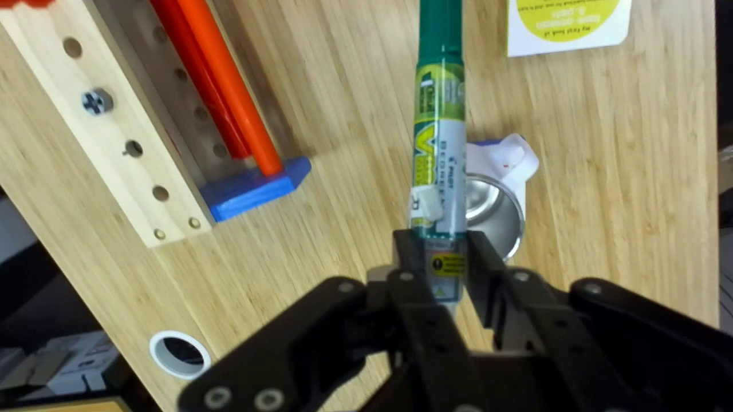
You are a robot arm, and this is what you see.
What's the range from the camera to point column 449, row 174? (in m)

Approximately 0.159 m

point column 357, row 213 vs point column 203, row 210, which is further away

Point column 357, row 213

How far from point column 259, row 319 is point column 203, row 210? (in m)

Approximately 0.262 m

